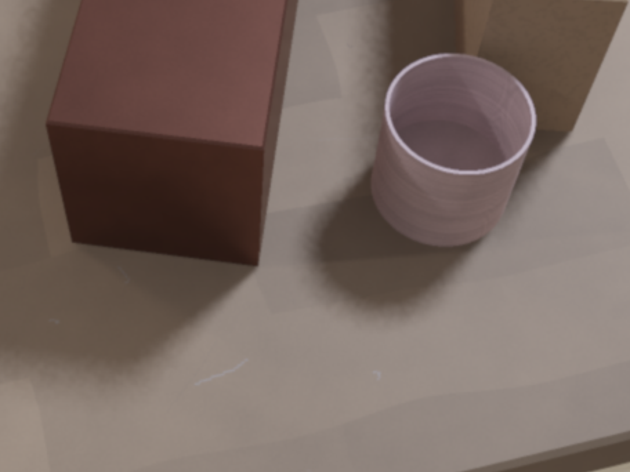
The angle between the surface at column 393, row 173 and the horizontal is 90°.
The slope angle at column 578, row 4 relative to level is 88°.
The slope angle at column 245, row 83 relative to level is 0°.
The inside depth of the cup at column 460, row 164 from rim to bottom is 0.035 m.
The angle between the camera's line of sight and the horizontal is 60°.
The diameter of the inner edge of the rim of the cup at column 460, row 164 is 0.044 m.
